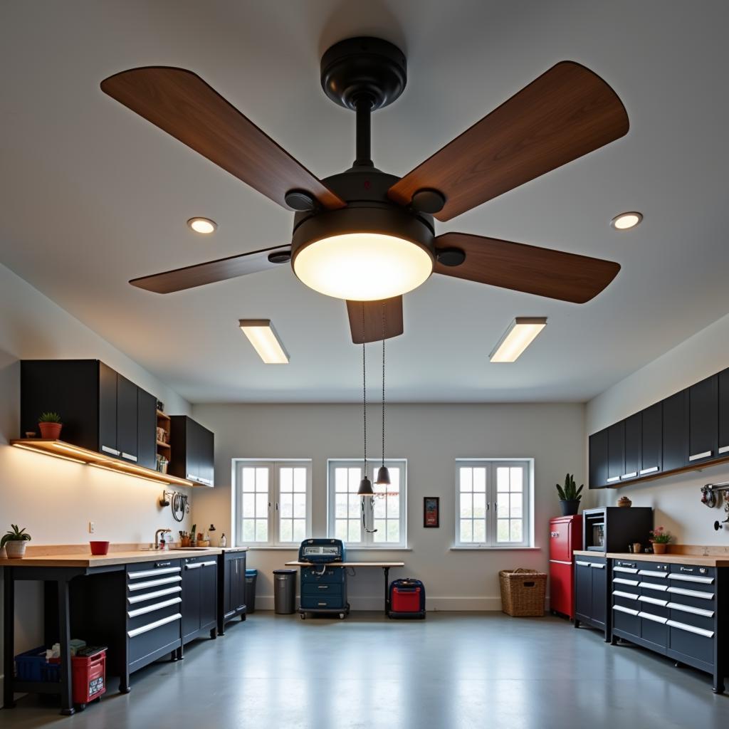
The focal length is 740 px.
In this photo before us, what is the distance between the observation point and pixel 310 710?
4582mm

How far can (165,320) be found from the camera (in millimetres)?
6215

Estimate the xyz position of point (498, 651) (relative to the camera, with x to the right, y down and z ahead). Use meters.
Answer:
(1.21, 2.59, 6.66)

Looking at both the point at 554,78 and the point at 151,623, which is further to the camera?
the point at 151,623

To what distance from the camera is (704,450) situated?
18.7ft

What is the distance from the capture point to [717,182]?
3.72 m

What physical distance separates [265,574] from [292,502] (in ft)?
3.27

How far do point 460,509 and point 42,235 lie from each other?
7026mm

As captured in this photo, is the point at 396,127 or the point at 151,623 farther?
the point at 151,623

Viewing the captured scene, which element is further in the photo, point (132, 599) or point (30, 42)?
point (132, 599)

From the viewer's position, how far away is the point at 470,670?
578cm

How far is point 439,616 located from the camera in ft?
29.9

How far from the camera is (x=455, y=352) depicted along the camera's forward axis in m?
7.28

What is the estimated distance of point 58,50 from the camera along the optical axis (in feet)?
8.86

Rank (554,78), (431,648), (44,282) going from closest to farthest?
(554,78) → (44,282) → (431,648)

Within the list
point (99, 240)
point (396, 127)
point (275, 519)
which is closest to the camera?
point (396, 127)

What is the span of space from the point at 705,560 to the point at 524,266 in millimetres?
3631

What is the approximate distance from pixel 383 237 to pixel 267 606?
27.6 feet

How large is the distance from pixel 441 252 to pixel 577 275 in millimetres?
545

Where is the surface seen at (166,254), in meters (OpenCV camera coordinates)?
(-1.27, -0.70, 4.71)

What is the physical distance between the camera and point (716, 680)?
5.02 metres

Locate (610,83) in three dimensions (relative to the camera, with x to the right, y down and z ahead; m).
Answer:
(0.98, -1.12, 2.94)

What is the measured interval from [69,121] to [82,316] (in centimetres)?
318
